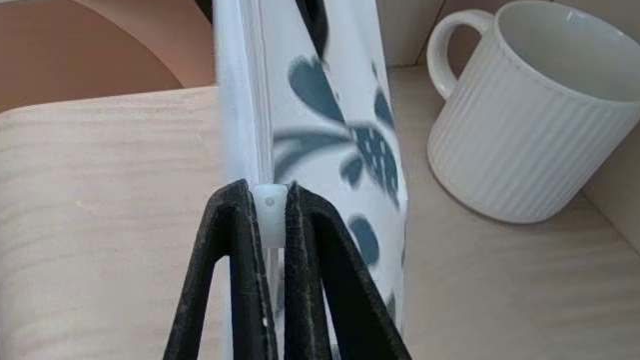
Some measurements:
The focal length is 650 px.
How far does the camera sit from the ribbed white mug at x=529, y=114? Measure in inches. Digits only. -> 13.5
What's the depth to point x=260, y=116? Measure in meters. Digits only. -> 0.130
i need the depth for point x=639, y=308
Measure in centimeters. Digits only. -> 37.3
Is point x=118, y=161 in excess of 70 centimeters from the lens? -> No
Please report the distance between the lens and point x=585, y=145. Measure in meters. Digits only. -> 0.350
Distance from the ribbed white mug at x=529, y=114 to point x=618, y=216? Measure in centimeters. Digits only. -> 11.6
